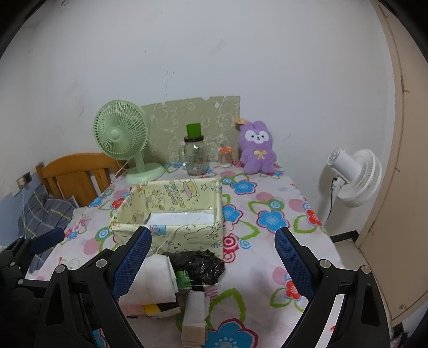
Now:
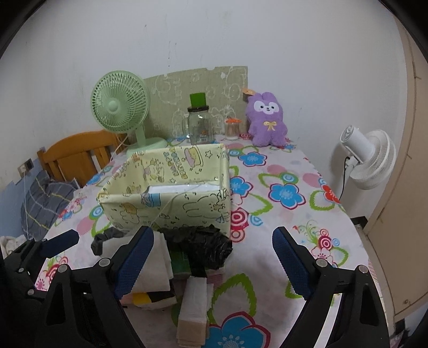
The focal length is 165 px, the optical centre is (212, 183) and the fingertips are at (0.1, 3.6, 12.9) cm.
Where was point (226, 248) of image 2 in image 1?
[220, 268]
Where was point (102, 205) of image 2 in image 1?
[114, 232]
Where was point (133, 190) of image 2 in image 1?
[137, 217]
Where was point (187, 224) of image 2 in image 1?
[187, 249]
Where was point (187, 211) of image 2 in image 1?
[187, 239]
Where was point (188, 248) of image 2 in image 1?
[189, 268]
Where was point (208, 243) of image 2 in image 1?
[205, 264]
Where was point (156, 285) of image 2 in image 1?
[163, 297]
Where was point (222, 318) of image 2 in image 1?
[217, 324]
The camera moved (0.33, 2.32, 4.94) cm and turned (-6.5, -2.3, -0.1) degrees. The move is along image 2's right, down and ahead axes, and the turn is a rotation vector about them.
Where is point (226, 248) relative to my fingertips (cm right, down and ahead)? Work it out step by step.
Same point in image 1: (220, 268)
Lens distortion: small
Without the rotation = (220, 268) rotated by (6.5, 2.3, 0.1) degrees = (226, 246)
Parallax in y = 246 − 248 = -2 px, too small to triangulate
Estimated depth ≈ 18.4 cm
Right of the camera ≈ 1.7 cm
Down from the camera ≈ 7.7 cm
From the fingertips = (right, down, depth) − fingertips = (1.7, 7.7, 18.4) − (0.1, 3.6, 12.9) = (1.6, 4.1, 5.5) cm
Would the fingertips close on that exact spot? no
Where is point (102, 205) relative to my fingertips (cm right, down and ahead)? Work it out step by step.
Same point in image 1: (114, 232)
Lens distortion: significant, but it mostly cancels in the depth
Without the rotation = (114, 232) rotated by (6.5, 2.3, 0.1) degrees = (125, 211)
Parallax in x = 125 − 102 = 23 px
Pixels from centre = 125 − 212 = -87 px
Depth = (focal length × move right − pixels from centre × move ahead) / parallax = (165 × 0.33 − (-87) × 4.94) / 23 = (54.45 − (-429.78)) / 23 = 484.23 / 23 = 21.1 cm
Right of the camera ≈ -17.0 cm
Down from the camera ≈ 3.4 cm
From the fingertips = (right, down, depth) − fingertips = (-17.0, 3.4, 21.1) − (0.1, 3.6, 12.9) = (-17.1, -0.2, 8.2) cm
Would the fingertips close on that exact spot? no
